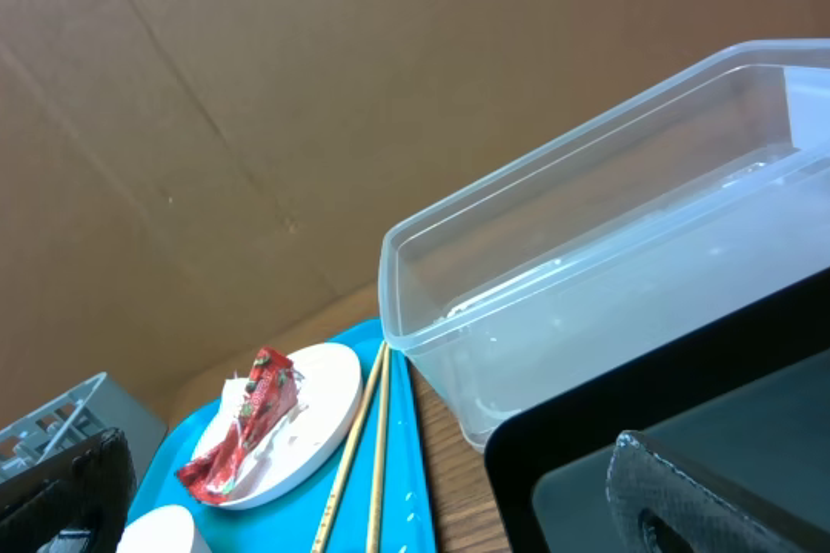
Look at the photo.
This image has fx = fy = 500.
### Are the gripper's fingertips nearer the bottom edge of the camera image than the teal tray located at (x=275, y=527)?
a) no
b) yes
a)

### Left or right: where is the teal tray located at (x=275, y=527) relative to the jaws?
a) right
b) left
b)

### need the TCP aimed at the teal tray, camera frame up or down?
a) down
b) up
a)

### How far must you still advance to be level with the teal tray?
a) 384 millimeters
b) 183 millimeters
b)

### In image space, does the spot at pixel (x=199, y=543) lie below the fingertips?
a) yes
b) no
a)

